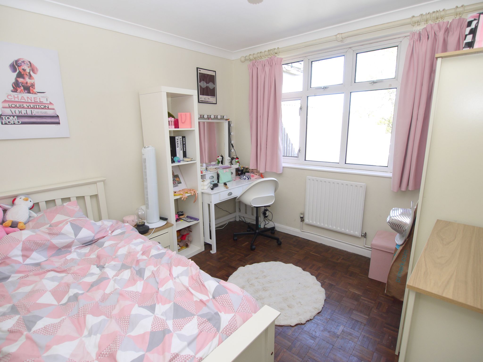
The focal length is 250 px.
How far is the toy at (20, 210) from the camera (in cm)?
182.8
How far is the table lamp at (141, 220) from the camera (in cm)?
245.2
